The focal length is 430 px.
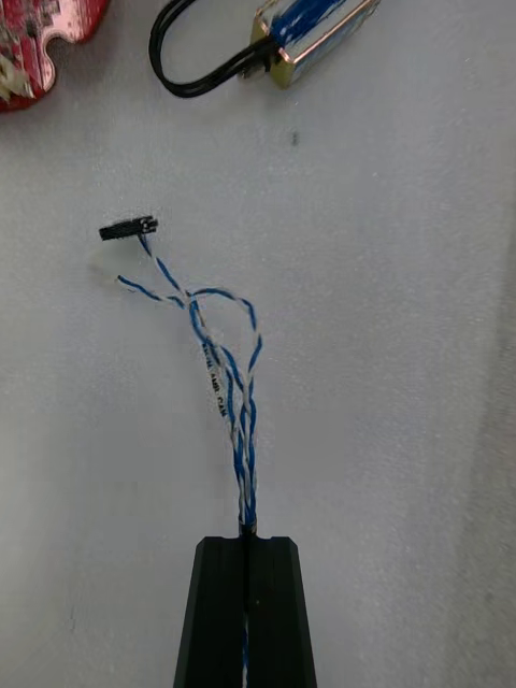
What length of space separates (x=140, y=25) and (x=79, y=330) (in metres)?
0.09

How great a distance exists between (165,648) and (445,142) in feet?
0.55

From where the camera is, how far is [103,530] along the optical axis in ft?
0.40

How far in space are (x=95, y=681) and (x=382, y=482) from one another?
101 millimetres

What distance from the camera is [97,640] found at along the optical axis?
0.12 metres

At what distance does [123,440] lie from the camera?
0.399ft

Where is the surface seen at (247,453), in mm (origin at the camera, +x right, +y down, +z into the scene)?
(0, 32, 123)

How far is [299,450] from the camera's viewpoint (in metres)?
0.12

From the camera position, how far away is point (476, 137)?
12.2cm

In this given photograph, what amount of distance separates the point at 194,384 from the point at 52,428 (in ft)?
0.14

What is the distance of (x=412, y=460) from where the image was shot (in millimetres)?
126

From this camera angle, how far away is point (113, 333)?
0.395 feet

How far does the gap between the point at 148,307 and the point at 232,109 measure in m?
0.06

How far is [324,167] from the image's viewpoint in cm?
12.1

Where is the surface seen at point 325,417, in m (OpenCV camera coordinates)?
(0.022, 0.022, 0.124)

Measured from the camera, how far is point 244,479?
0.406 ft

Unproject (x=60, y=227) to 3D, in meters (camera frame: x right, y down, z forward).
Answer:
(-0.053, -0.033, 0.119)

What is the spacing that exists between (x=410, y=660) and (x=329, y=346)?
0.324 feet
